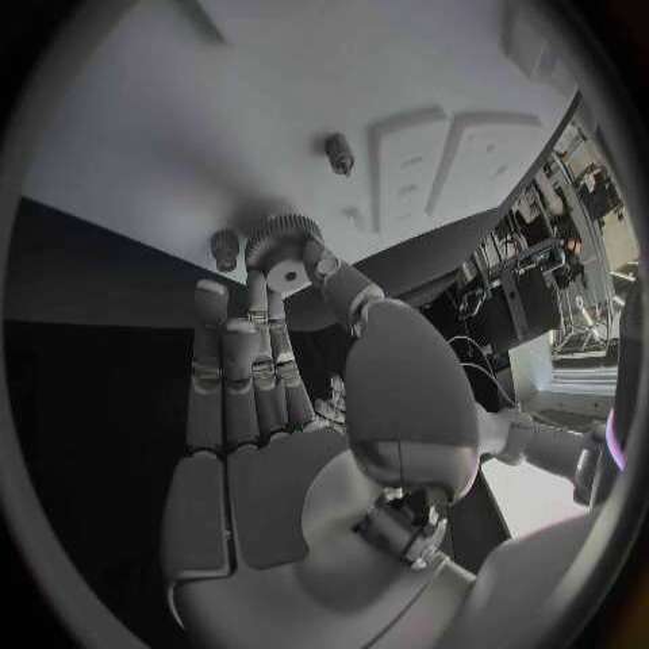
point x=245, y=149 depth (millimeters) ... 76
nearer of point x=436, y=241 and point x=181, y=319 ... point x=181, y=319
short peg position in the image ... x=226, y=246
